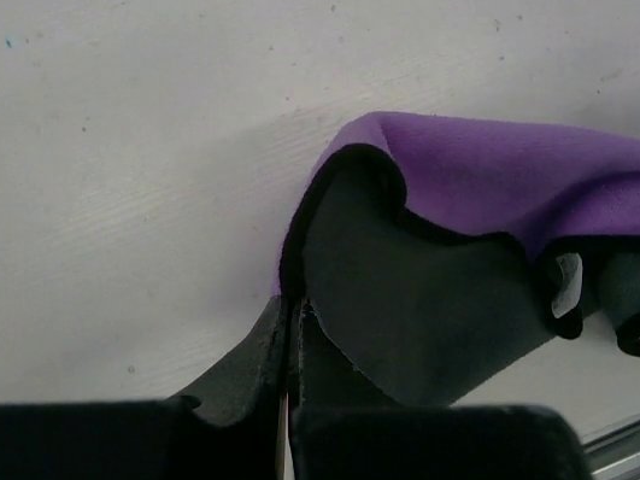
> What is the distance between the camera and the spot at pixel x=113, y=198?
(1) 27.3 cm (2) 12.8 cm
1
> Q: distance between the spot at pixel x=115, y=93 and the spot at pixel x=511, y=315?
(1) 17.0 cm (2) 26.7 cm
2
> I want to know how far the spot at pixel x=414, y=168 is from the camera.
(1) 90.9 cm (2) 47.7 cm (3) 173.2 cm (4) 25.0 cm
4
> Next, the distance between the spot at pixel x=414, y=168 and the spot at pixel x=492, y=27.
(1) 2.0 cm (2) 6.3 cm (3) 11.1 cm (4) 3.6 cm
3
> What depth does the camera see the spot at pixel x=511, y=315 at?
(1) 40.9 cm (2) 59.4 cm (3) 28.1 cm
3
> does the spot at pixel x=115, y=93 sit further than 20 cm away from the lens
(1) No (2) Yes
2
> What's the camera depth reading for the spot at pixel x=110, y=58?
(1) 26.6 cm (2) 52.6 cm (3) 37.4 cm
1
